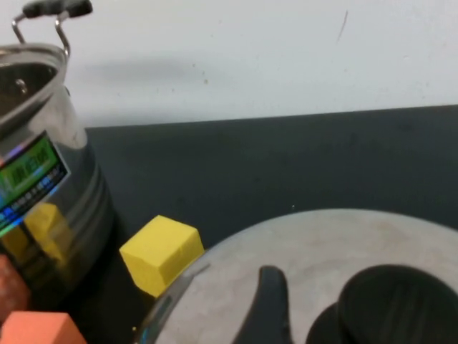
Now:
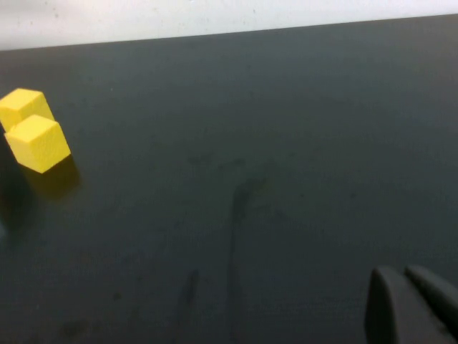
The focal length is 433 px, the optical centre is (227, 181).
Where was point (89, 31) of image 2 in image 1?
[247, 102]
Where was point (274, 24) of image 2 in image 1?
out of view
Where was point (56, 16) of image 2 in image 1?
[207, 83]
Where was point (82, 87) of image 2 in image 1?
[248, 199]
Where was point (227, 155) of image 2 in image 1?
out of view
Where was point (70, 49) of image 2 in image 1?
[224, 130]
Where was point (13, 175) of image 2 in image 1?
out of view
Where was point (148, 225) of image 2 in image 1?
out of view
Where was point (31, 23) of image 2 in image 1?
[174, 92]
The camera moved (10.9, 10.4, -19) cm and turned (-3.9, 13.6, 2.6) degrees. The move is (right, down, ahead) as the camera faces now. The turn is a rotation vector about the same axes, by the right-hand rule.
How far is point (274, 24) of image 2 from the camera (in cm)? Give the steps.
In image 1: out of view, so can't triangulate
Depth ≈ 62.3 cm
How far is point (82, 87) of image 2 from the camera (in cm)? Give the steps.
In image 1: (248, 199)
Lens distortion: small
Without the rotation = (248, 199) rotated by (3.9, -13.6, -2.6) degrees = (144, 171)
Disparity in y = 171 - 87 = 84 px
Pixels from centre = 171 - 181 = -10 px
Depth = (focal length × move down - pixels from centre × move ahead) / disparity = (433 × 10.4 - (-10) × (-19)) / 84 = (4503.2 - 190) / 84 = 4313.2 / 84 = 51.3 cm
